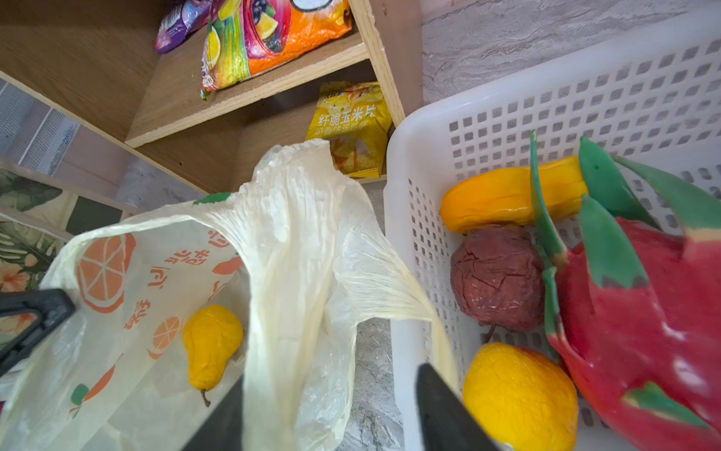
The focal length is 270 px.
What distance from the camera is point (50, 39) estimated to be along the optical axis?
23.7 centimetres

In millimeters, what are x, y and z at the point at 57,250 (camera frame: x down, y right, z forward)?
(31, -402, 320)

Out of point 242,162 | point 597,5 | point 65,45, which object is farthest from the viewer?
point 242,162

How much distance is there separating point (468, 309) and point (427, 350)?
5.0cm

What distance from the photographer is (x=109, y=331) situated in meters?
0.174

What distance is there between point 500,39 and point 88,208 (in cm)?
62.0

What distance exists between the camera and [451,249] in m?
0.273

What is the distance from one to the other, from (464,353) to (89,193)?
542 mm

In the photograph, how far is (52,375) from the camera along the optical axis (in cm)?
14.0

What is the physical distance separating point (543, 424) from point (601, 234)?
10.8 cm

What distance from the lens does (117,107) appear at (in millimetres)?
287

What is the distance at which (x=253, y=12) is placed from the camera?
193 mm

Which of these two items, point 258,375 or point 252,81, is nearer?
point 258,375

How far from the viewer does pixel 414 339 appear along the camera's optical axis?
0.562ft

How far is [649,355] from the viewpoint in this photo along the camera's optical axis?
0.142 m

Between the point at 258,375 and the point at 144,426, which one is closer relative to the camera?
the point at 258,375

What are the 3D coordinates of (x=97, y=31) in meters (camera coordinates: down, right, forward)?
(-0.203, -0.293, 0.274)

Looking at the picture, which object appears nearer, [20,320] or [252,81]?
[20,320]

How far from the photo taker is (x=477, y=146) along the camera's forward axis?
24.3cm

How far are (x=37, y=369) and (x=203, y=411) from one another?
0.562 ft

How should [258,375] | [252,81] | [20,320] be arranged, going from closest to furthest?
[258,375], [20,320], [252,81]

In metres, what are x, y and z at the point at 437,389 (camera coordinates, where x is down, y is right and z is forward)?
(0.045, 0.022, 0.081)

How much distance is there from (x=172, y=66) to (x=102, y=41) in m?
0.070
